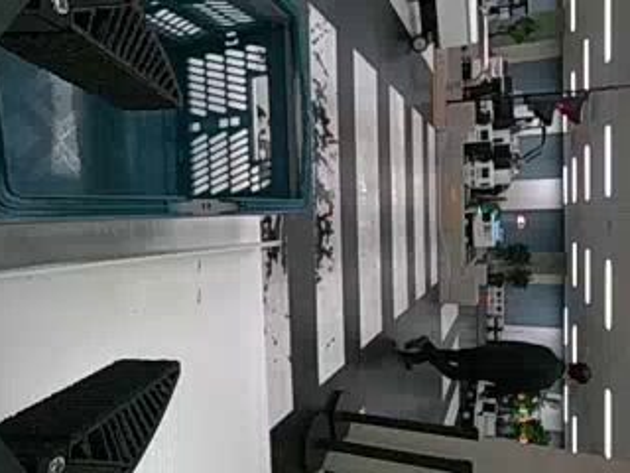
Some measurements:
Check whether the distance from the camera to the spot at 601,316 exceeds 4 m. Answer yes or no.
yes

Which is more close to camera, the spot at 443,115 or the spot at 388,52? Answer in a sentence.
Between the spot at 443,115 and the spot at 388,52, the lens is nearest to the spot at 388,52.

Figure out whether the spot at 499,312 or the spot at 447,345 is nearer the camera. Answer in a sentence.
In the depth comparison of the spot at 447,345 and the spot at 499,312, the closer one is the spot at 447,345.

Straight-line distance, the spot at 443,115 to the spot at 499,312? Give it in metres. No need to be exact. Answer in a sentence.
A straight line from the spot at 443,115 to the spot at 499,312 would be 9.6 m long.

